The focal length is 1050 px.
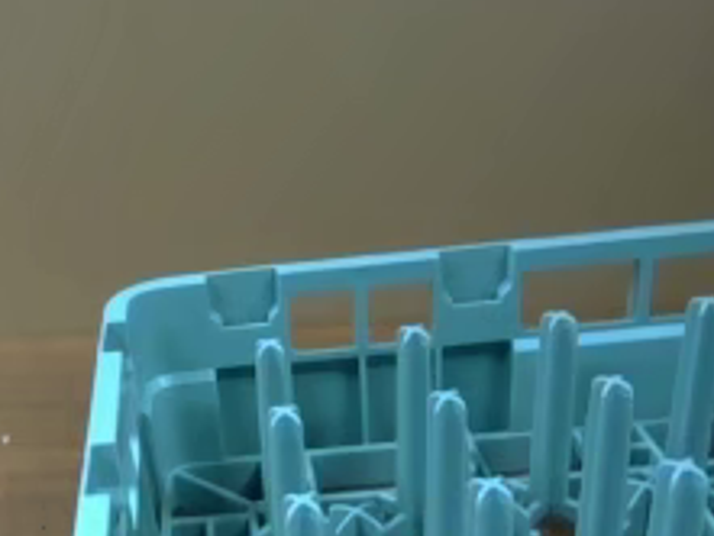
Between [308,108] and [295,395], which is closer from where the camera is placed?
[295,395]

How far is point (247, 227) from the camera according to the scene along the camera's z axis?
0.621 metres

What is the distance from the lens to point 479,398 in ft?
1.484

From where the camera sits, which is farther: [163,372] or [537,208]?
[537,208]

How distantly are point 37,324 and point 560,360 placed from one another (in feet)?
1.158

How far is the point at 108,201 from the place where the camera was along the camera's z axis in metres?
0.611

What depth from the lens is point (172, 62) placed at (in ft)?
1.921

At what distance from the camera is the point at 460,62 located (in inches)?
23.38

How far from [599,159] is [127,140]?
0.261 metres

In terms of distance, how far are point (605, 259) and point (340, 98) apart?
0.206m

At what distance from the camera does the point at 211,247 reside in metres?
0.624

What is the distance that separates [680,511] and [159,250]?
38.7 cm

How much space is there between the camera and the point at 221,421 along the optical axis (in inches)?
17.47

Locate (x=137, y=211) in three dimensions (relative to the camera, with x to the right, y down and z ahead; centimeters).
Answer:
(-13.0, -3.4, 61.4)

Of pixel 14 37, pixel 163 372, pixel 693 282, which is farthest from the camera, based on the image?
pixel 14 37

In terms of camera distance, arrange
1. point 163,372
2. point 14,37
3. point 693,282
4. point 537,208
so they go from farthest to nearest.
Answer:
point 537,208, point 14,37, point 693,282, point 163,372

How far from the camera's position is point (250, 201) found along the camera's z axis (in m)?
0.615

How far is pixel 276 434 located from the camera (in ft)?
1.261

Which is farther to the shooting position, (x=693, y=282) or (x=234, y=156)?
(x=234, y=156)

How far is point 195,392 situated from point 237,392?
0.059 feet

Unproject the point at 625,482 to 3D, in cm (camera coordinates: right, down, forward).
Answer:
(8.7, 7.2, 36.5)

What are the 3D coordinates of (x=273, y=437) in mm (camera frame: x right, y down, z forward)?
(-31, 63, 386)

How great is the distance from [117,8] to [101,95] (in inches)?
1.91
